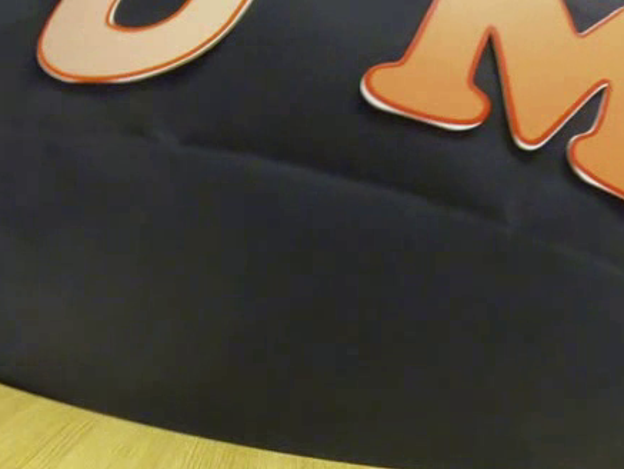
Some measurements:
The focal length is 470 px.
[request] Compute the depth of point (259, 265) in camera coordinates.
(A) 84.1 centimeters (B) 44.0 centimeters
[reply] B
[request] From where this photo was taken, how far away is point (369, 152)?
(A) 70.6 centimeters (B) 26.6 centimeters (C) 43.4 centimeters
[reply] C
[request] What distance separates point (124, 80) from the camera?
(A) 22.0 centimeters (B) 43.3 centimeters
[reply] B
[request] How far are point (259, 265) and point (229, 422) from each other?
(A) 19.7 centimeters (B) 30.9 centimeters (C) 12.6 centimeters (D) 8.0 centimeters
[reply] A
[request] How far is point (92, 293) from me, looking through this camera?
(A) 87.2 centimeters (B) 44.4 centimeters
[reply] B
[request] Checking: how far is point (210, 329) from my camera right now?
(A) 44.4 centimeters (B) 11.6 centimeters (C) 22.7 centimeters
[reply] A
